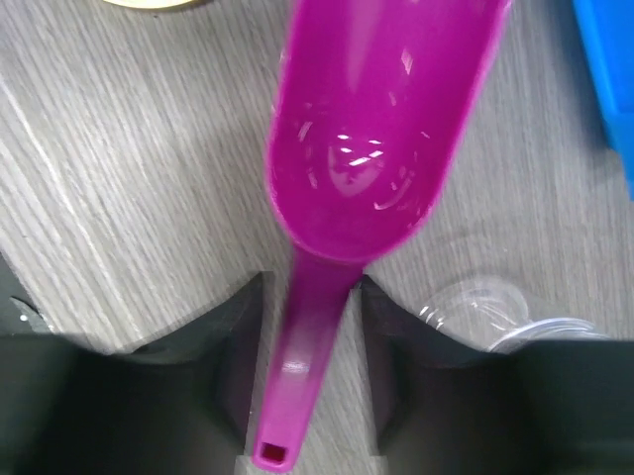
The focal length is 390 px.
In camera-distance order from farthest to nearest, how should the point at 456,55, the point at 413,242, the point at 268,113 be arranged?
the point at 413,242
the point at 268,113
the point at 456,55

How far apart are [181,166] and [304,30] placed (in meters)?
0.067

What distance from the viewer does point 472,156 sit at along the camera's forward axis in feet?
0.575

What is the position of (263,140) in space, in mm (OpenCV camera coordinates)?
(-22, -38, 153)

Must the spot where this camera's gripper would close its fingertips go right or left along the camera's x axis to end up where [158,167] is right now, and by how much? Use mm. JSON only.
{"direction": "left", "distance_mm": 58}

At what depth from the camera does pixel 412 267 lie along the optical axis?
18.4 cm

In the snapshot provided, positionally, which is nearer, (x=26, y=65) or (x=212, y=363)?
(x=212, y=363)

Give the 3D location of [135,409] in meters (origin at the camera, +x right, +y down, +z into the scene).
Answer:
(-0.022, 0.021, 0.047)

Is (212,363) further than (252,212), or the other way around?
(252,212)

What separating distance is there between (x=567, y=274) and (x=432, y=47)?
15.1cm

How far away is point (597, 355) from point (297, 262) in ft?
0.383

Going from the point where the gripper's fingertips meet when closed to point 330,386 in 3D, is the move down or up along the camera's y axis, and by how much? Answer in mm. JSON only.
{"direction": "down", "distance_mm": 56}

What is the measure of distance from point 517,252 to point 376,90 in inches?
4.68

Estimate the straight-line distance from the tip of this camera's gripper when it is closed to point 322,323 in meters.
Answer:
0.016

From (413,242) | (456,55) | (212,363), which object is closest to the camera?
(212,363)

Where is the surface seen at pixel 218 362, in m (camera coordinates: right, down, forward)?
(-0.019, 0.024, 0.073)

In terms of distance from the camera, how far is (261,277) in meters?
0.138

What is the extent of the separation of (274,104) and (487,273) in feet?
0.432

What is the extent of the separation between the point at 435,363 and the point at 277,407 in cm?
12.1

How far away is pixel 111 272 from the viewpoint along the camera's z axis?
154 millimetres

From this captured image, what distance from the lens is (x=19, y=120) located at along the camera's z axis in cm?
13.3

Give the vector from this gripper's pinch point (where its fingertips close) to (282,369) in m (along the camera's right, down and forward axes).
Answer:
(-0.012, 0.038, 0.013)

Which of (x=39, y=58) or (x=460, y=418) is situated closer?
(x=460, y=418)

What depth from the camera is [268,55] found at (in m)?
0.145

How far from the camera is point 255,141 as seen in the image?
0.153 m

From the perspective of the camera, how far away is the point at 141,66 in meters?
0.137

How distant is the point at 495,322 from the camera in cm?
20.4
